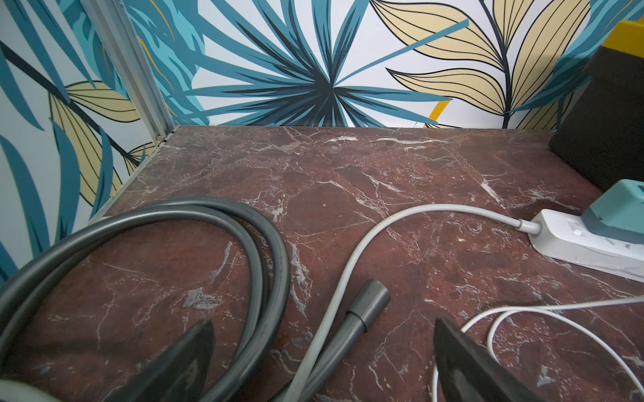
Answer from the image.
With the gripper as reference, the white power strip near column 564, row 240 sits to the right.
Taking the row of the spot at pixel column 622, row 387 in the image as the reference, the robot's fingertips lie above it.
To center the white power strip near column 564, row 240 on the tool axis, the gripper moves 23 cm to the right and 4 cm down.
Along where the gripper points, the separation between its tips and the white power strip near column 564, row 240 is 11 cm.
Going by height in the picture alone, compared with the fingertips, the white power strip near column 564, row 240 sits higher.
